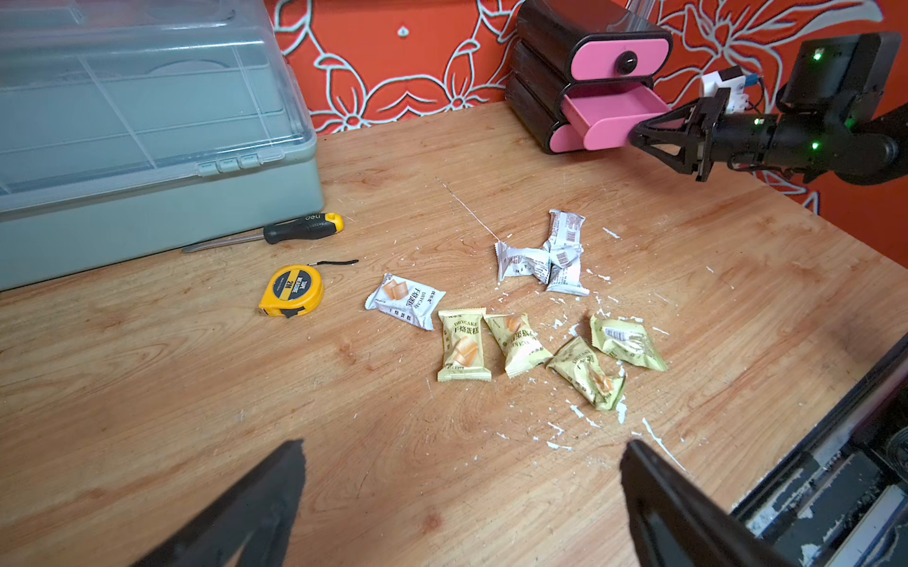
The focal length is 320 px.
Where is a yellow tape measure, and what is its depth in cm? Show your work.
Location: (294, 292)
Edges: (265, 291), (323, 291)
Size in pixels = 323 - 265 = 58 px
Actual size ≈ 6.2 cm
Depth = focal length × actual size / size in pixels = 320 × 6.2 / 58 = 34.2 cm
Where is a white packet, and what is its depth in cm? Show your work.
Location: (402, 298)
Edges: (375, 290), (434, 310)
Size in pixels = √((434 - 375)² + (310 - 290)²) = 62 px
Actual size ≈ 7.4 cm
Depth = focal length × actual size / size in pixels = 320 × 7.4 / 62 = 38.2 cm
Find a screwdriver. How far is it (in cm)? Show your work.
Location: (319, 225)
Edges: (203, 242), (343, 222)
Size in pixels = √((343 - 203)² + (242 - 222)²) = 141 px
Actual size ≈ 18.2 cm
Depth = focal length × actual size / size in pixels = 320 × 18.2 / 141 = 41.3 cm
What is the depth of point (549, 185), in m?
0.530
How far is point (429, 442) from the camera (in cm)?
29.0
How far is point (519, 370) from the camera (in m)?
0.319
